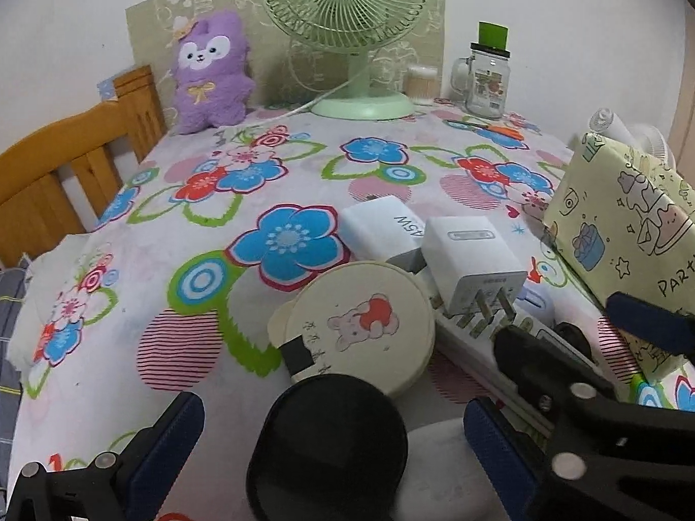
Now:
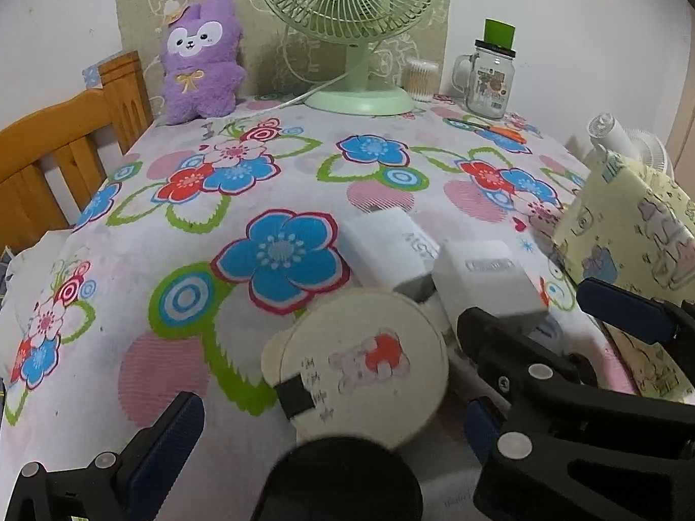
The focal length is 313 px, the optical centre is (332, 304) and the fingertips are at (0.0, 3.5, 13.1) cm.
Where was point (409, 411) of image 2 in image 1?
[399, 363]
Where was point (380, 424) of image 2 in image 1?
[372, 375]
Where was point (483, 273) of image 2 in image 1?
[465, 243]
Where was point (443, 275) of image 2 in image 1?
[432, 250]
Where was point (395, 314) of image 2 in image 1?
[386, 281]
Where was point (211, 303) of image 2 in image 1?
[225, 283]
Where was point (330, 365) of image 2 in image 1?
[328, 327]
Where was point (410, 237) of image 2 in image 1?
[403, 219]
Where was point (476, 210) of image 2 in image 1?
[470, 200]
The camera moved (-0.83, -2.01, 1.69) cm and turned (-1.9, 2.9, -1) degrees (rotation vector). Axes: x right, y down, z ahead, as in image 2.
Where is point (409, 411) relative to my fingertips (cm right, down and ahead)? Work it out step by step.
Same point in image 1: (399, 363)
Lens distortion: too large to triangulate
Depth by eye ~ 11.3 cm
Right of the camera ~ 3.0 cm
Down from the camera ~ 4.1 cm
From the fingertips = (right, down, depth) - fingertips = (3.0, 4.1, 11.3) - (0.0, 3.5, 13.1) = (3.0, 0.6, -1.8) cm
Between the fingers? maybe
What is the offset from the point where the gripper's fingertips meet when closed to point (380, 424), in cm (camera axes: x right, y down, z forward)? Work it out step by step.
Same point in image 1: (372, 375)
Lens distortion: too large to triangulate
Depth by eye ~ 11.3 cm
Right of the camera ~ 1.9 cm
Down from the camera ~ 4.6 cm
From the fingertips = (right, down, depth) - fingertips = (1.9, 4.6, 11.3) - (0.0, 3.5, 13.1) = (1.9, 1.1, -1.8) cm
Between the fingers? yes
